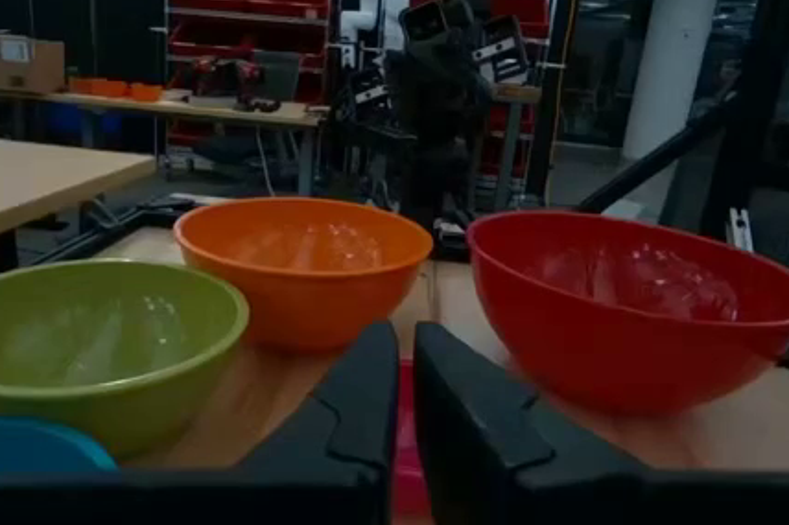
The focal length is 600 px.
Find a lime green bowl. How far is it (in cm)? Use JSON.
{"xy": [85, 345], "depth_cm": 41.8}
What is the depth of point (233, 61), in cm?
293.6
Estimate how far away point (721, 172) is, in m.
0.70
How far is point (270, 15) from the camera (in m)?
3.64
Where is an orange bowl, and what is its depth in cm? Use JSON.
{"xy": [273, 234], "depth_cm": 60.5}
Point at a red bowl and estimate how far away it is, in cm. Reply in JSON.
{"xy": [646, 317], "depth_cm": 36.6}
